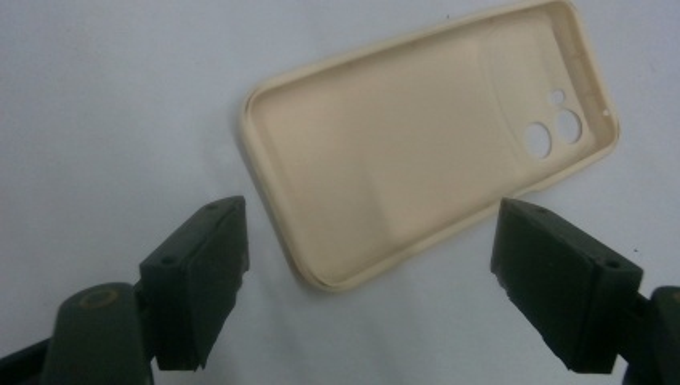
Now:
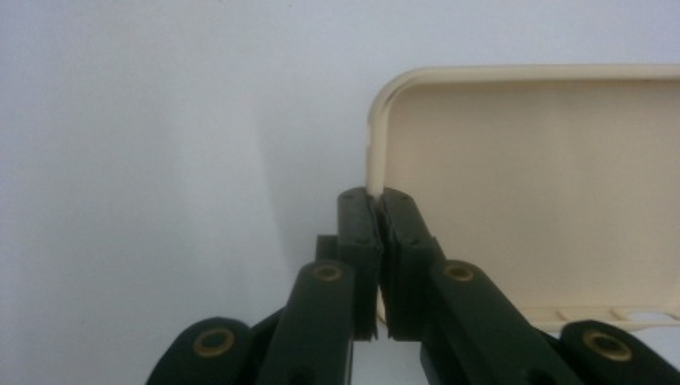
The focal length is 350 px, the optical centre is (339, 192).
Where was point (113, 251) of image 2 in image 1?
out of view
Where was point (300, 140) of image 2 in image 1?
[115, 32]
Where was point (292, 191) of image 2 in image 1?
[117, 107]
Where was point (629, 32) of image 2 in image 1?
out of view
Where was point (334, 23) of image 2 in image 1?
out of view
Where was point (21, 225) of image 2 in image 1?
out of view
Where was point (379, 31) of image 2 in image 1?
out of view
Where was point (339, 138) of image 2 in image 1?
[174, 24]
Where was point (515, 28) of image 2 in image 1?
out of view
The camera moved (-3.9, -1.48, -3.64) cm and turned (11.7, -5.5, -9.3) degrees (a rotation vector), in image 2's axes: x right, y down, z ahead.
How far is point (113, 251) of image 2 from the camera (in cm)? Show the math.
In image 1: out of view, so can't triangulate
Depth by eye ≈ 14.7 cm
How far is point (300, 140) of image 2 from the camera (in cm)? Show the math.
In image 1: (115, 32)
Lens distortion: small
Without the rotation = (115, 32) rotated by (-11.7, 5.5, 9.3) degrees = (193, 91)
Shift in x = 193 - 300 = -107 px
Pixels from centre = 193 - 339 = -146 px
Depth = (focal length × move right - pixels from centre × move ahead) / shift = (350 × (-3.9) - (-146) × (-3.64)) / (-107) = (-1365 - 531.44) / (-107) = -1896.44 / (-107) = 17.7 cm
